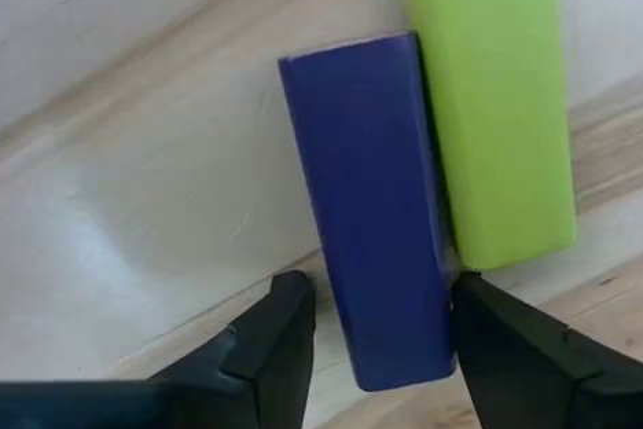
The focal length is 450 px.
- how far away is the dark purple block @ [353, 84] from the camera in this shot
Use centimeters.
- 7.6 cm
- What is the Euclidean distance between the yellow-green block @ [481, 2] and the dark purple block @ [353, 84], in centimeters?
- 2.5 cm
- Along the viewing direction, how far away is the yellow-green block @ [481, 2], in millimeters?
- 72 mm
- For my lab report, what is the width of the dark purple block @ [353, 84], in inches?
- 0.9 in
